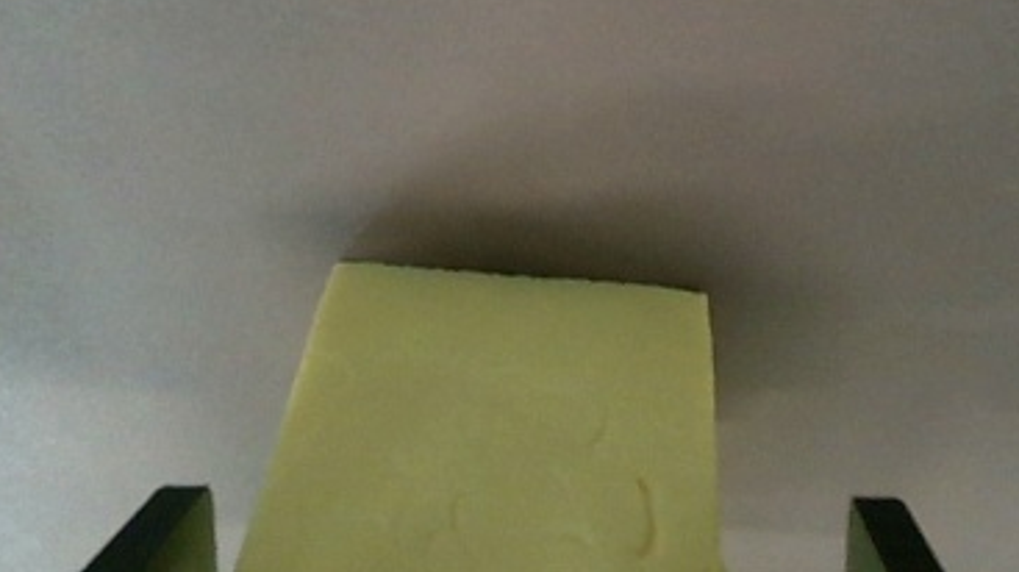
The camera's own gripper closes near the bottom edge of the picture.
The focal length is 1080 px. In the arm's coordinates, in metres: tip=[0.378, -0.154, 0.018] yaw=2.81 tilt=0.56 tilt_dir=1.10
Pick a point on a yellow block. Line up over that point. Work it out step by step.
Yellow block: pixel (495, 509)
Spot straight below the gripper: (553, 405)
Gap right in the picture ≈ -0.001 m
Gap up in the picture ≈ 0.031 m (measured in the arm's xy plane; from this camera angle, the point appears below the landing spot)
Picture right, in the arm's axes = (cos(yaw), sin(yaw)) = (cos(2.81), sin(2.81)) = (-0.946, 0.326)
Picture up, in the arm's axes = (-sin(yaw), cos(yaw)) = (-0.326, -0.946)
Move = gap right × picture right + gap up × picture up = -0.001 × (-0.946, 0.326) + 0.031 × (-0.326, -0.946) = (-0.009, -0.030) m
Goal = tip + move = (0.378, -0.154) + (-0.009, -0.030) = (0.369, -0.184) m
Length of the move = √((-0.009)² + (-0.030)²) = 0.031 m
Lined up already (within 0.02 m)? 0.031 ≥ 0.02, so no
